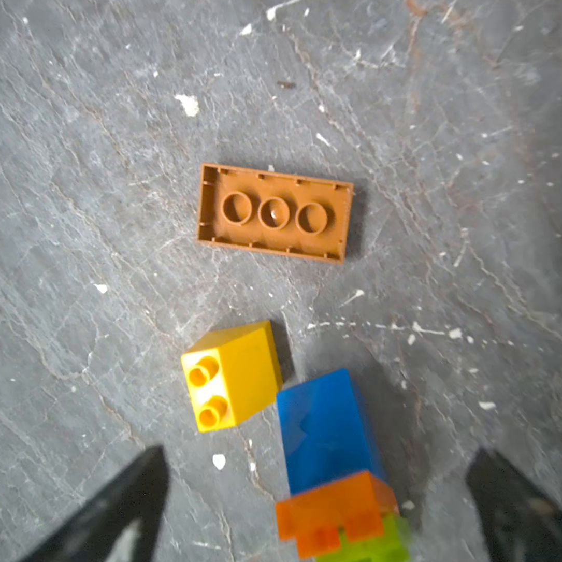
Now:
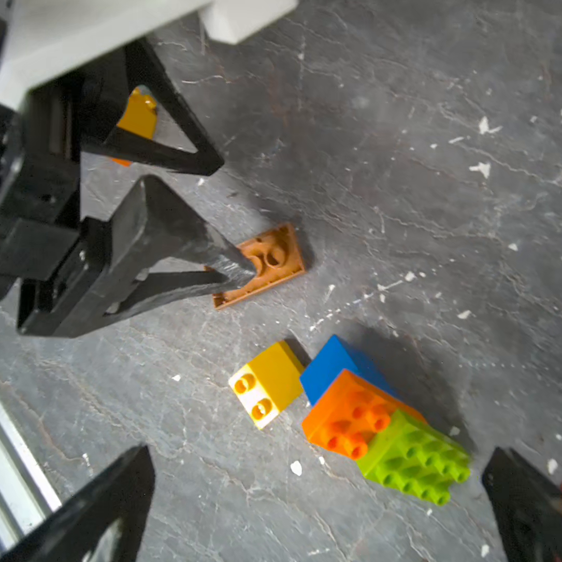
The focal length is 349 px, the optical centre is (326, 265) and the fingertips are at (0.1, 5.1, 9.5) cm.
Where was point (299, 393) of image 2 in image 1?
[265, 406]
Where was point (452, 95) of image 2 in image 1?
out of view
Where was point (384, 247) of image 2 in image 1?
[446, 284]
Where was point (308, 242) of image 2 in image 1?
[361, 222]
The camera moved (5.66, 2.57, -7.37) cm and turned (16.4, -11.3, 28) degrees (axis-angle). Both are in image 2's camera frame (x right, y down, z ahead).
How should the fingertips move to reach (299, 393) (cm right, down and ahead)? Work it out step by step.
Match in image 1: (265, 406)
Lens distortion: small
Corrected for the turn = (265, 406) rotated by (-16.4, 11.3, -28) degrees = (442, 536)
Shift in x = 442 - 299 = 143 px
Pixels from centre = 442 - 326 = 116 px
Depth = (focal length * move right - pixels from centre * move ahead) / shift = (349 * 5.66 - 116 * (-7.37)) / 143 = (1975.34 - (-854.92)) / 143 = 2830.26 / 143 = 19.8 cm
Right of the camera ≈ -1.5 cm
Down from the camera ≈ 6.8 cm
Offset = (right, down, depth) - fingertips = (-1.5, 6.8, 19.8) - (0.1, 5.1, 9.5) = (-1.6, 1.7, 10.3) cm
Would closing now pinch that exact spot? no
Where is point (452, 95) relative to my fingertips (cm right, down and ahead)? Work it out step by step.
Match in image 1: out of view, so can't triangulate
Estimated depth ≈ 21.5 cm
Right of the camera ≈ 7.9 cm
Down from the camera ≈ -9.8 cm
Offset = (right, down, depth) - fingertips = (7.9, -9.8, 21.5) - (0.1, 5.1, 9.5) = (7.8, -14.9, 12.0) cm
Would closing now pinch that exact spot? no
